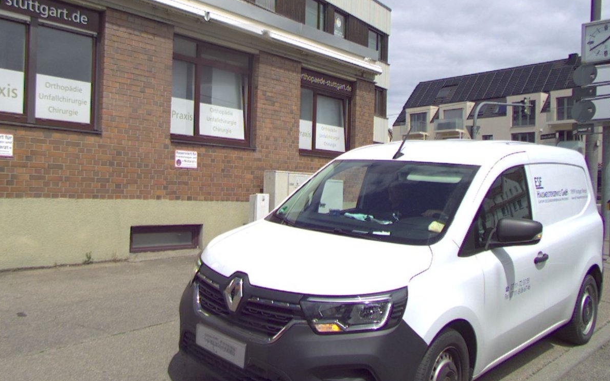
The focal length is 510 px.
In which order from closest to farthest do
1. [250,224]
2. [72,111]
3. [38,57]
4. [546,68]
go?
[250,224]
[38,57]
[72,111]
[546,68]

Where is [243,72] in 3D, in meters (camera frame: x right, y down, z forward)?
(-1.23, -2.28, 10.10)

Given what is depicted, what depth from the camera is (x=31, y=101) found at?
6.58 metres

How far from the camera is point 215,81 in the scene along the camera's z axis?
9510 millimetres

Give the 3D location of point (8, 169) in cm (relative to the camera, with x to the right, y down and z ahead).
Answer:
(-389, -26, 624)

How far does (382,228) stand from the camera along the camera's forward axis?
11.5 feet

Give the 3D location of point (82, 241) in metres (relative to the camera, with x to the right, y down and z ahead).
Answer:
(-3.23, 0.73, 7.07)

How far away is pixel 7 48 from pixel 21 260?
278 cm

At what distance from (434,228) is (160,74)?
596 cm

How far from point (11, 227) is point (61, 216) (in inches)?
27.4

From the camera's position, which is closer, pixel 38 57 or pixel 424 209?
pixel 424 209

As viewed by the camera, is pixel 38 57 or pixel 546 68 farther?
pixel 546 68

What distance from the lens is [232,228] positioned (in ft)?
12.7

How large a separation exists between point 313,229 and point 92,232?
189 inches

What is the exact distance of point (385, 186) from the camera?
522cm

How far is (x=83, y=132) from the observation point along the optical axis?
7.05 meters

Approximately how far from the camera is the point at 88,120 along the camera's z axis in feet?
23.8

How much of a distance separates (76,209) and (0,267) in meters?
1.26

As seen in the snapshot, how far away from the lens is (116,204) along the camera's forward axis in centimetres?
747

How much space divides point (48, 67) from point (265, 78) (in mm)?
4276

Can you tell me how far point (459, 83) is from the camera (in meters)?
58.0

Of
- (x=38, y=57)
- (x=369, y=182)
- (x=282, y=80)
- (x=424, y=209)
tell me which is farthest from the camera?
(x=282, y=80)

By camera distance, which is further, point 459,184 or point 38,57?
point 38,57
